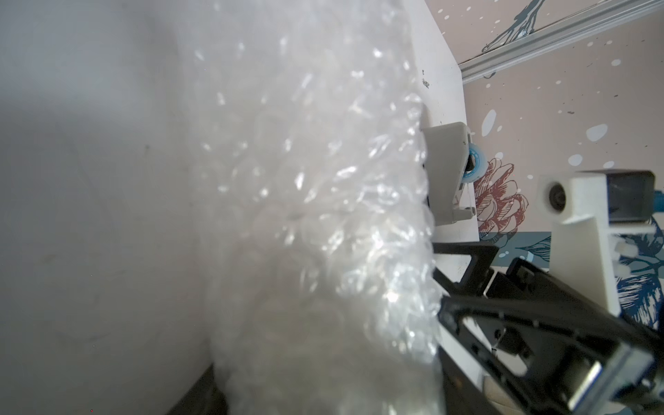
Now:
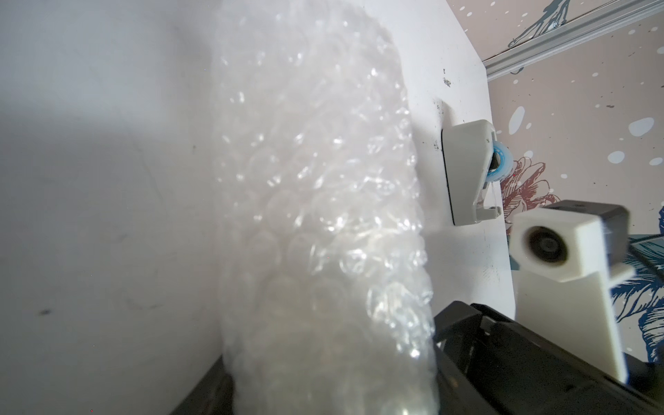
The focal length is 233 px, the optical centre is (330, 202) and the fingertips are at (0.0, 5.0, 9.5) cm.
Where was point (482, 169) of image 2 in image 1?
[459, 171]
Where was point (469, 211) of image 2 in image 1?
[446, 212]
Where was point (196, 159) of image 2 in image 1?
[151, 162]
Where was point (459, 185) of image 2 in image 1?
[437, 187]
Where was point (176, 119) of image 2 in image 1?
[126, 114]
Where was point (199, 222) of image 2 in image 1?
[155, 235]
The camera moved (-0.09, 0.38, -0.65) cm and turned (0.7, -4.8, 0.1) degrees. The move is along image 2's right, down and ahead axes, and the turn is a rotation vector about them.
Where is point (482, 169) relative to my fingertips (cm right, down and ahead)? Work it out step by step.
Match in image 1: (459, 171)
Lens distortion: small
Without the rotation = (459, 171) rotated by (-0.7, 4.8, -0.1) degrees = (486, 172)
Parallax in x = 486 - 482 = 4 px, too small to triangulate
Depth by eye ≈ 26.5 cm
Right of the camera ≈ 17.3 cm
Down from the camera ≈ -3.5 cm
From the fingertips = (right, down, depth) - fingertips = (17.3, -3.5, 26.5) - (0.0, 5.0, 9.5) = (17.3, -8.5, 17.0) cm
Between the fingers? no
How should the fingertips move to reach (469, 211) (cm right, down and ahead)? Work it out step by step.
Match in image 1: (446, 212)
Lens distortion: small
Without the rotation = (446, 212) rotated by (-0.7, 4.8, -0.1) degrees = (472, 215)
Parallax in y = 215 - 211 = 4 px, too small to triangulate
Depth by eye ≈ 28.1 cm
Right of the camera = (x - centre x) · depth / focal length = (469 - 330) · 28.1 / 233 = 16.8 cm
Down from the camera = (y - centre y) · depth / focal length = (211 - 202) · 28.1 / 233 = 1.1 cm
From the fingertips = (right, down, depth) - fingertips = (16.8, 1.1, 28.1) - (0.0, 5.0, 9.5) = (16.8, -3.9, 18.6) cm
Between the fingers? no
